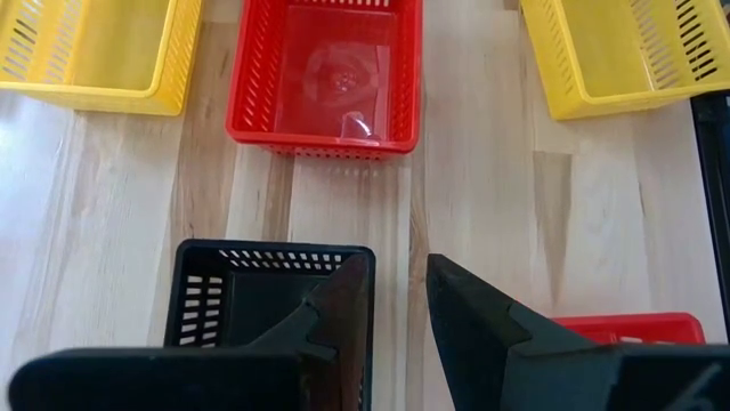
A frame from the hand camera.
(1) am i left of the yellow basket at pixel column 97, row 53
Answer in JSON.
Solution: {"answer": false}
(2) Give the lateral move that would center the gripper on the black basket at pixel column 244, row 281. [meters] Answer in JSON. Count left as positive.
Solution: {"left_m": 0.098}
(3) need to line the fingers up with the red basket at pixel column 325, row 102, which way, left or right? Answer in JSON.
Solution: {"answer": "left"}
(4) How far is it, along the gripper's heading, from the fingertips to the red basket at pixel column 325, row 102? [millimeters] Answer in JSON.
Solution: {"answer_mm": 205}
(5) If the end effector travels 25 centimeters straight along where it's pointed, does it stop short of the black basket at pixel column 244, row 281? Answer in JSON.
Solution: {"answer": false}
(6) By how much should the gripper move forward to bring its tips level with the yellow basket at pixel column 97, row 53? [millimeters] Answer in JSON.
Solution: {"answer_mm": 221}
